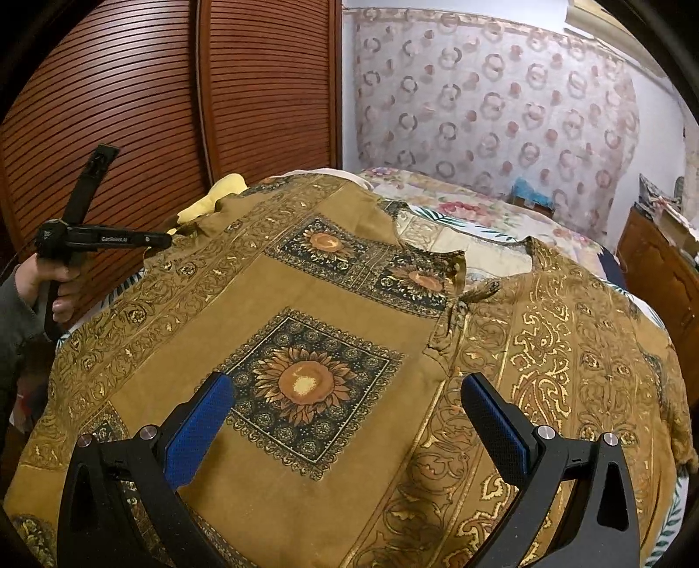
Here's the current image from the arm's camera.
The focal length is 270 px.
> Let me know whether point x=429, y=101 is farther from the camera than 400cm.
No.
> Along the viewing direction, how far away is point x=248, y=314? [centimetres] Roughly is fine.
24cm.
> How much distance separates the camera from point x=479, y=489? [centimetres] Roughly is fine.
13cm.
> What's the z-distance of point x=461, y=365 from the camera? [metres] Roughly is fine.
0.20m.
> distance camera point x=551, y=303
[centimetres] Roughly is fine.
25cm.
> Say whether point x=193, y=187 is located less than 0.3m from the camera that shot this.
No.
